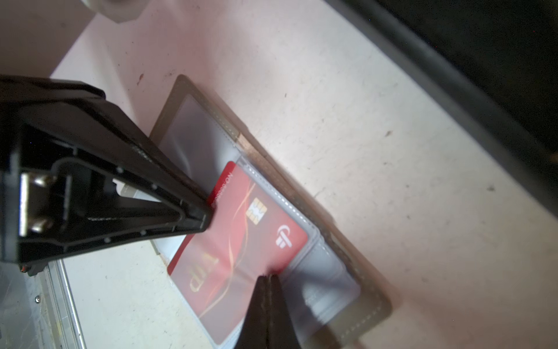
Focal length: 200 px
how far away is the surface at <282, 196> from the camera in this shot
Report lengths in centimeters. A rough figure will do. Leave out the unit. 9
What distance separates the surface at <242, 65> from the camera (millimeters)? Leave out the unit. 108
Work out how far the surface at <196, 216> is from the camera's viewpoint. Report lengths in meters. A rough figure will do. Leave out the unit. 0.11
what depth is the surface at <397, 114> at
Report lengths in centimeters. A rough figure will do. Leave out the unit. 8
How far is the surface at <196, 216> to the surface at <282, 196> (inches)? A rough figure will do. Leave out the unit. 2
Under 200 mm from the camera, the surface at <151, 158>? Yes.
